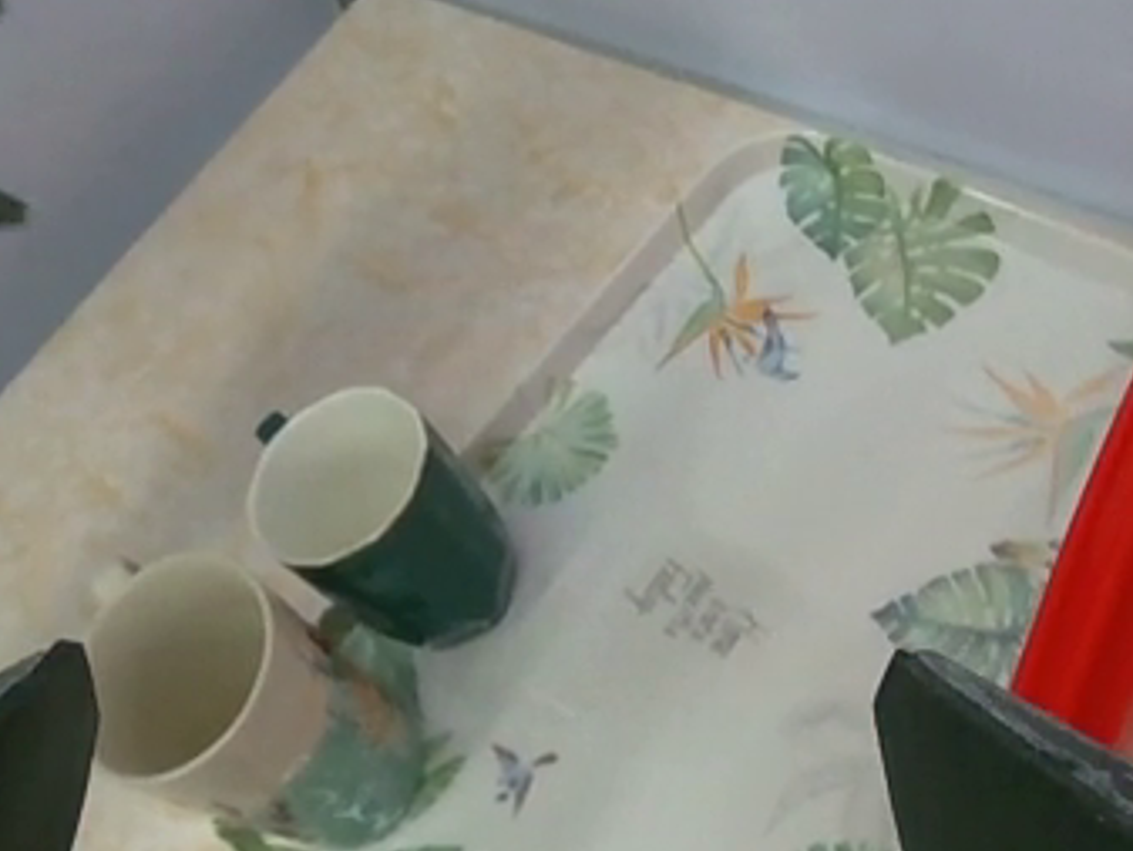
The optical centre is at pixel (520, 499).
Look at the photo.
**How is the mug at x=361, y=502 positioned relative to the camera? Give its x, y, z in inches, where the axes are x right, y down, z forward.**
(-2.5, 0.1, 21.0)

